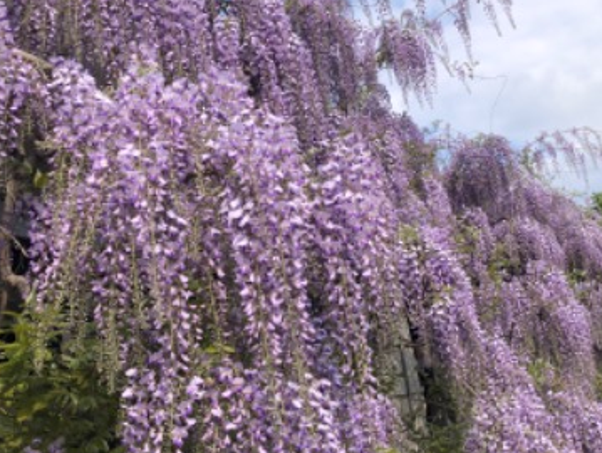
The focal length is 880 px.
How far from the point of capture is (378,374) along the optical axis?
4.40 meters

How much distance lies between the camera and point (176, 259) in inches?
127

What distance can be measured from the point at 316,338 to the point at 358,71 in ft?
9.88

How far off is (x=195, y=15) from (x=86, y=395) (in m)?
1.89

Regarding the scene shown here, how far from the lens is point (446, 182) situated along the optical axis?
306 inches

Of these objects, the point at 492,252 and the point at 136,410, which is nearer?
the point at 136,410

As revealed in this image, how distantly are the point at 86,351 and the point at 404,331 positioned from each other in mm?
2999

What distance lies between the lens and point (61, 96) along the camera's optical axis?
3712mm

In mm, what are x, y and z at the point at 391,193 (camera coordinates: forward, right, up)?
(5855, 608, 220)

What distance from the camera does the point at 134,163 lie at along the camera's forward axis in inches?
128

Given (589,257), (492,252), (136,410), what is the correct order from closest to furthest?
(136,410)
(492,252)
(589,257)

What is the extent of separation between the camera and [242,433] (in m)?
3.25

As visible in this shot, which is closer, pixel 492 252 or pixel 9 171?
pixel 9 171

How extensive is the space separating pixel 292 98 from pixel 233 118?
1554 mm

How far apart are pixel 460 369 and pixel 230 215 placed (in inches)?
111

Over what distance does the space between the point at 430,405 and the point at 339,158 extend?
13.1 ft

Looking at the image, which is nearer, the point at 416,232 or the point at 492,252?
the point at 416,232

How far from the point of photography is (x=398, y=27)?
6.60 m

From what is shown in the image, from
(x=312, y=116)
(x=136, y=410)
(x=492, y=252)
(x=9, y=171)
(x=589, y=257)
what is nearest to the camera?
(x=136, y=410)

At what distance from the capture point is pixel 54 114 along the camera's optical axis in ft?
12.3

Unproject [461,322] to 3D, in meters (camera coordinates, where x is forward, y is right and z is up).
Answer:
(5.40, 0.99, -0.59)

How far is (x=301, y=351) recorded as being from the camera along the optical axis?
127 inches

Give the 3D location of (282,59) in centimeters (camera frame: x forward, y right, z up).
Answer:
(496, -11, 95)
